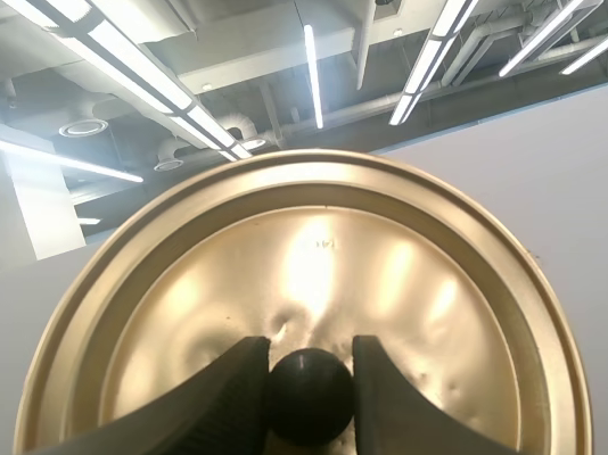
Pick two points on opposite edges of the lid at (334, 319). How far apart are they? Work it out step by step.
Physical span ≈ 15.3 cm
Opposite edges: (70, 290), (574, 346)
Span in the image = √((574 - 70)² + (346 - 290)²) = 507 px
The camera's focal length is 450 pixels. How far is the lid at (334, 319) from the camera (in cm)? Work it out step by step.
Distance from the camera = focal length × physical span / span in the image = 450 × 15.3 / 507 = 13.6 cm
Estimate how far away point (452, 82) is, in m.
5.099
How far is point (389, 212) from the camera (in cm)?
15.1
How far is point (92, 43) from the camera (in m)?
1.923
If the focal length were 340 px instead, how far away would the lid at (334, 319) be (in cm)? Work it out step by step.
Distance from the camera = focal length × physical span / span in the image = 340 × 15.3 / 507 = 10.3 cm
